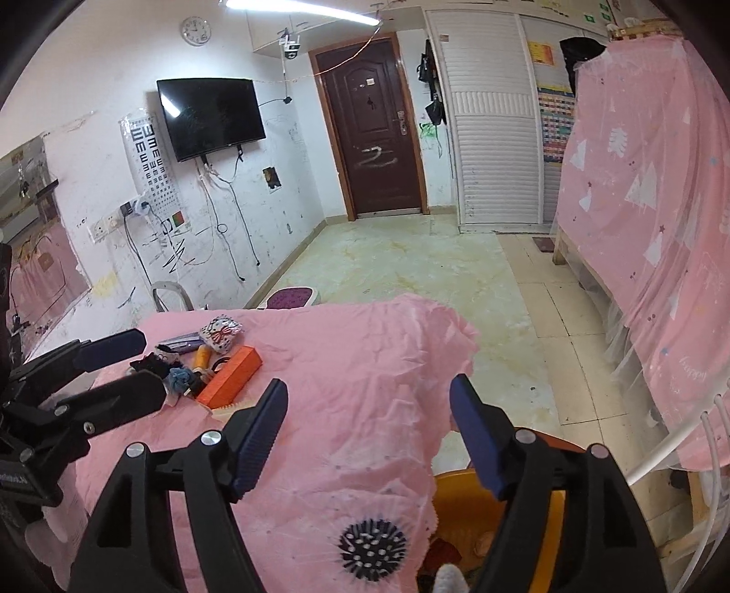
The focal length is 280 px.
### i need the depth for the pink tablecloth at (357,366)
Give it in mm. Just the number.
275

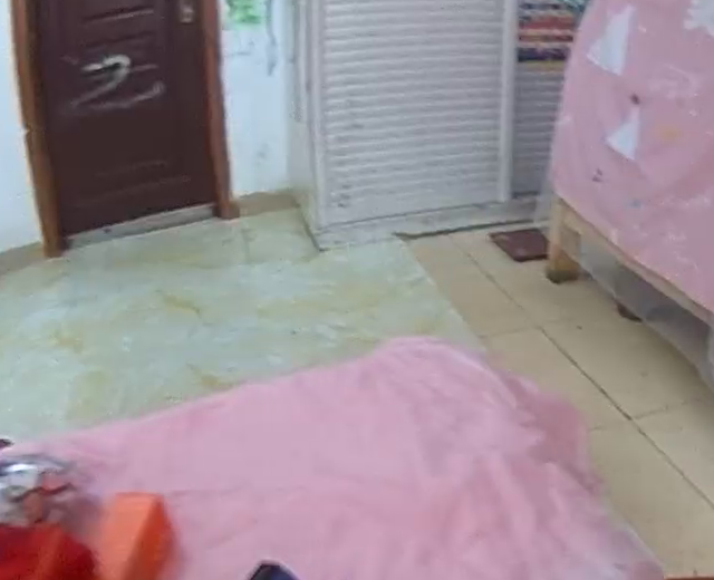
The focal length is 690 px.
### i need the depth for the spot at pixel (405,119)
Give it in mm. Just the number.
2483

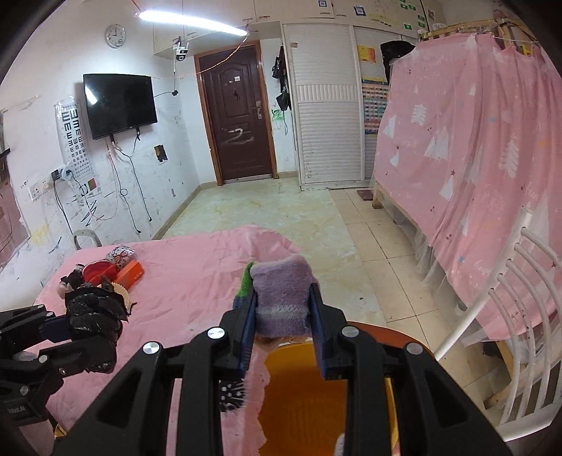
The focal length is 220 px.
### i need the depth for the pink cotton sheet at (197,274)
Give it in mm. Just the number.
289

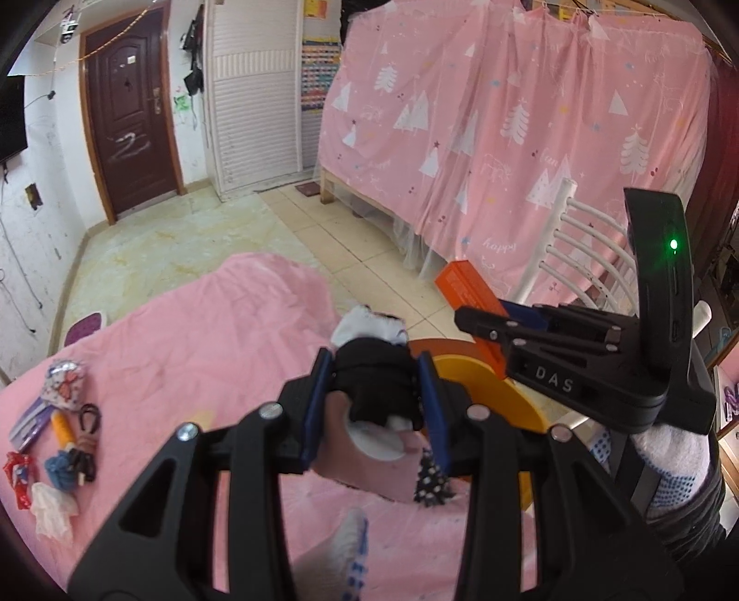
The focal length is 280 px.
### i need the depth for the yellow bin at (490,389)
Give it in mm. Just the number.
349

